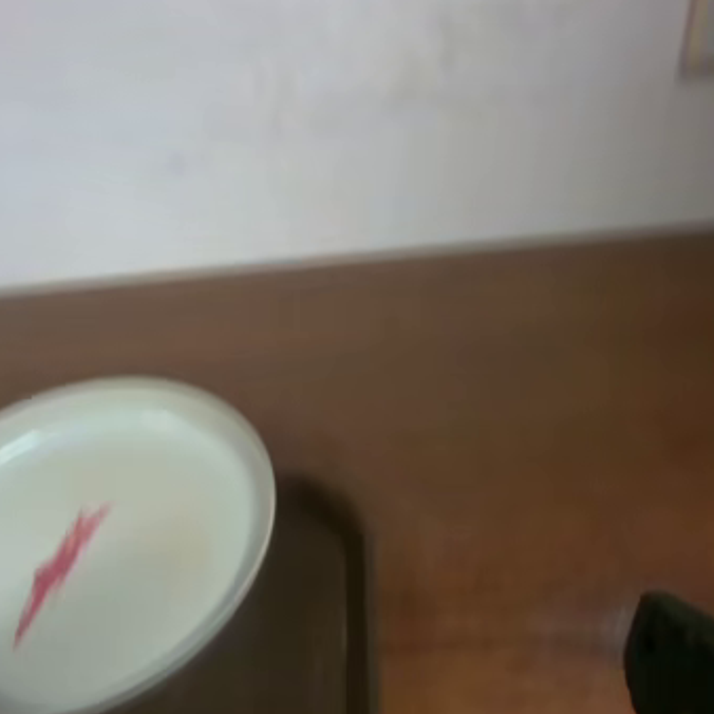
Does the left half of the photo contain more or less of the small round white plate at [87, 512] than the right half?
more
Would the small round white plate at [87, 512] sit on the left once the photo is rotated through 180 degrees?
no
